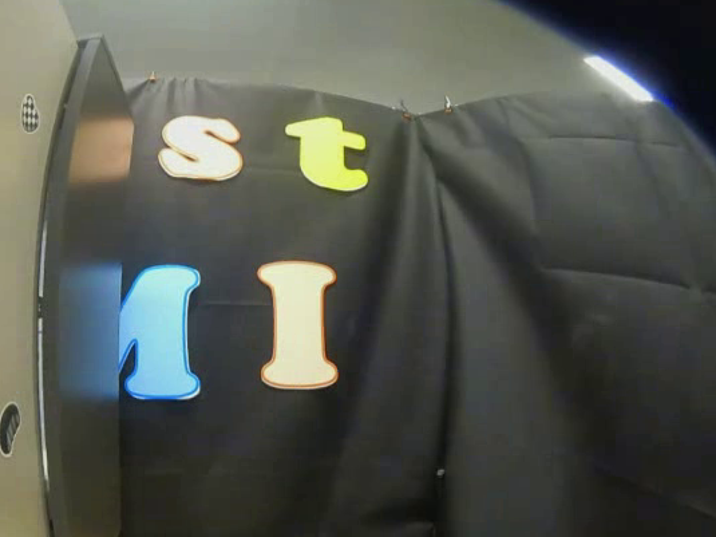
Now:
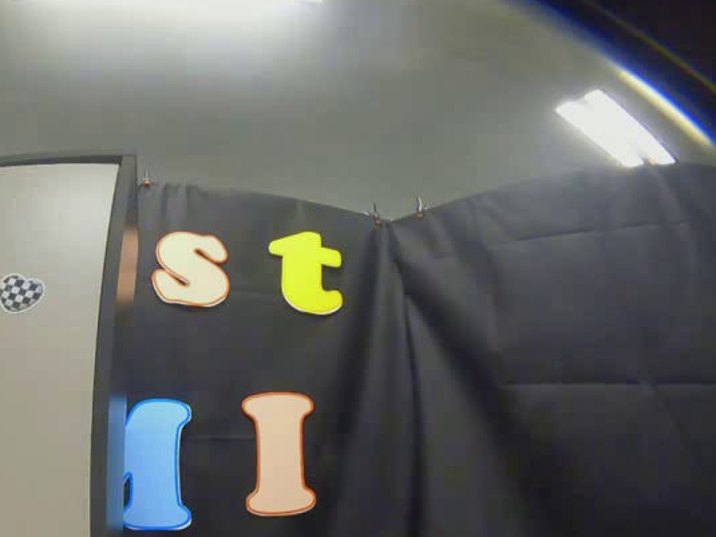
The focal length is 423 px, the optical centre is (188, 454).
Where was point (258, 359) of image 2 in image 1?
[275, 231]
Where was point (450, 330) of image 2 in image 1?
[487, 209]
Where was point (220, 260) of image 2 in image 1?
[232, 140]
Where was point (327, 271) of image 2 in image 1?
[350, 152]
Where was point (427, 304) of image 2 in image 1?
[461, 184]
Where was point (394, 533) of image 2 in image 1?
[424, 424]
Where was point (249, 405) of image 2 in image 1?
[265, 272]
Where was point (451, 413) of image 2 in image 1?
[490, 295]
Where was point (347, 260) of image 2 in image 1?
[372, 145]
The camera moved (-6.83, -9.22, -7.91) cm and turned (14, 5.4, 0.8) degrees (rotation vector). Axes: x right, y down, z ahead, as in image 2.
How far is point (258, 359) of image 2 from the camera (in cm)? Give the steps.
Match in image 1: (275, 231)
Lens distortion: too large to triangulate
Depth: about 95.3 cm
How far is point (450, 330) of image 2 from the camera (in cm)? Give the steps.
Match in image 1: (487, 209)
Lens distortion: too large to triangulate
Depth: about 84.7 cm
